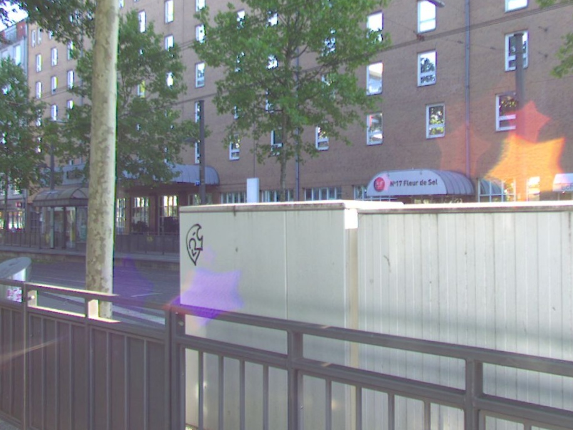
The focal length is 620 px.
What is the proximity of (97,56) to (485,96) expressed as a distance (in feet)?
93.9

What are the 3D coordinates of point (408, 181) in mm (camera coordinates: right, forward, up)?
(5853, 30021, 1573)

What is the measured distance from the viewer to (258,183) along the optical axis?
1623 inches

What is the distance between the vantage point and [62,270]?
23.8m

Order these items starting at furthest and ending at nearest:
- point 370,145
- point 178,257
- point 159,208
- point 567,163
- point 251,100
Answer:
point 159,208 > point 370,145 > point 567,163 > point 251,100 > point 178,257

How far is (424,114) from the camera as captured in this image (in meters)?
32.7

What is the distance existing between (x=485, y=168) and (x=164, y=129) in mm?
15529

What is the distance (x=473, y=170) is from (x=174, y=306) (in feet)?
72.1

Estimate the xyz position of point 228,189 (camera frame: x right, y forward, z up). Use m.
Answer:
(-4.07, 43.42, 1.69)

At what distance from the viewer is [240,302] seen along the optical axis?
13.0 metres

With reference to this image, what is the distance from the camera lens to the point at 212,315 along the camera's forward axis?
1105cm

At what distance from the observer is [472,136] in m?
30.7

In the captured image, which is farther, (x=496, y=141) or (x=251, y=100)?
(x=496, y=141)

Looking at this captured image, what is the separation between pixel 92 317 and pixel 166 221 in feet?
122

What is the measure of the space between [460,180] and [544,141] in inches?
162

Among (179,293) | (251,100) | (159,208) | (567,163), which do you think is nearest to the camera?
(179,293)

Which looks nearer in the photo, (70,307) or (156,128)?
(70,307)

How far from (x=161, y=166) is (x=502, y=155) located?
16.1 m

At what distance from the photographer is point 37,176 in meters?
39.6

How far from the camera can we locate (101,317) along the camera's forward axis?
956 cm

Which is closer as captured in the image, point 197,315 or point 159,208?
point 197,315

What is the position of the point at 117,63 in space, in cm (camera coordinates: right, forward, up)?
(-117, 432, 102)

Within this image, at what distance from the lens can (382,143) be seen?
34.4 meters
